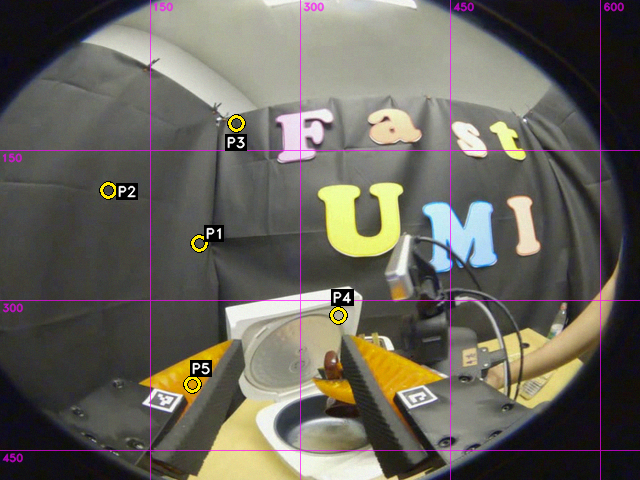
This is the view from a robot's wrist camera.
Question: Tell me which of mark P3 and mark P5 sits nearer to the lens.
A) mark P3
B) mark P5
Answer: B)

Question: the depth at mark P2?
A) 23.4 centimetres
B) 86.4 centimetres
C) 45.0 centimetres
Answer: C)

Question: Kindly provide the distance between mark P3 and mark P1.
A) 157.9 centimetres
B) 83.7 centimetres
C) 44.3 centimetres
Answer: B)

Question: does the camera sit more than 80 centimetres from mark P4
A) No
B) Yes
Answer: A)

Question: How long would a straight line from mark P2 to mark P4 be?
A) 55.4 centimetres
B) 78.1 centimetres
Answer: B)

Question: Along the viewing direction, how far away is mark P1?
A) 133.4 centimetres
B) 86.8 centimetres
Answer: B)

